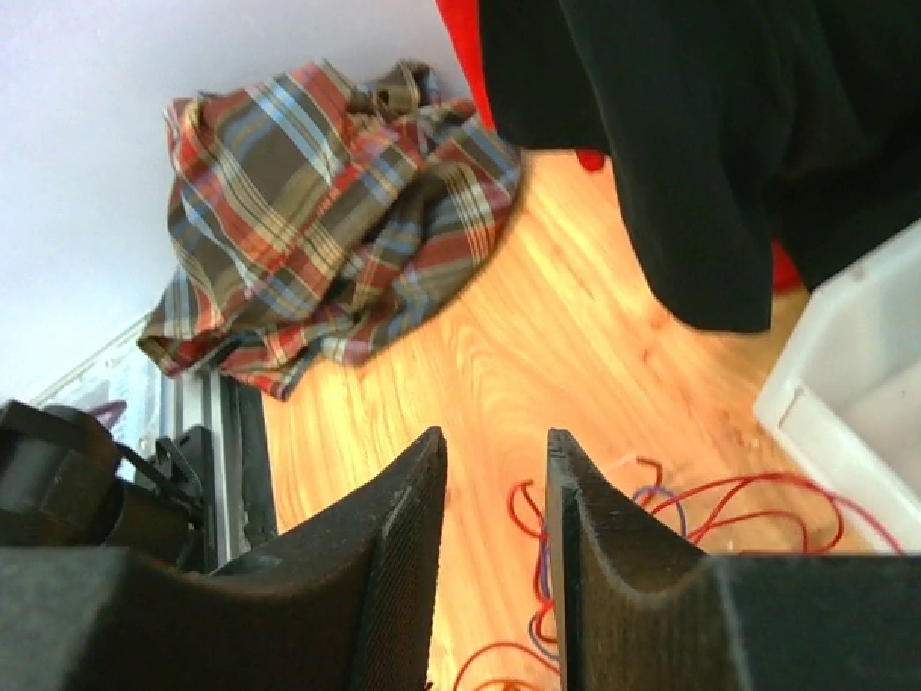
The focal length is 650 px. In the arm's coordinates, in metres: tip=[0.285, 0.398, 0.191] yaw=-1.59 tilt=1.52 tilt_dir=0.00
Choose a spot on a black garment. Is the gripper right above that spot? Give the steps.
Black garment: pixel (800, 117)
Where the gripper would land: (682, 636)
Error right in the image ~ 0.094 m
Error up in the image ~ 0.128 m
Image right, in the arm's axes = (cos(yaw), sin(yaw)) = (cos(-1.59), sin(-1.59)) = (-0.019, -1.000)
Image up, in the arm's axes = (-sin(yaw), cos(yaw)) = (1.000, -0.019)
Move = error right * image right + error up * image up = 0.094 * (-0.019, -1.000) + 0.128 * (1.000, -0.019) = (0.126, -0.096) m
Target = tip + move = (0.285, 0.398) + (0.126, -0.096) = (0.411, 0.302) m
Distance to move = sqrt(0.126**2 + (-0.096)**2) = 0.158 m
Lined up (within 0.02 m)? 0.158 >= 0.02, so no
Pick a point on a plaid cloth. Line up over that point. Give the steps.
Plaid cloth: pixel (340, 200)
Where the gripper would land: (682, 636)
Error right in the image ~ -0.170 m
Error up in the image ~ 0.272 m
Image right, in the arm's axes = (cos(yaw), sin(yaw)) = (cos(-1.59), sin(-1.59)) = (-0.019, -1.000)
Image up, in the arm's axes = (-sin(yaw), cos(yaw)) = (1.000, -0.019)
Move = error right * image right + error up * image up = -0.170 * (-0.019, -1.000) + 0.272 * (1.000, -0.019) = (0.275, 0.165) m
Target = tip + move = (0.285, 0.398) + (0.275, 0.165) = (0.560, 0.563) m
Distance to move = sqrt(0.275**2 + 0.165**2) = 0.321 m
Lined up already (within 0.02 m)? 0.321 >= 0.02, so no
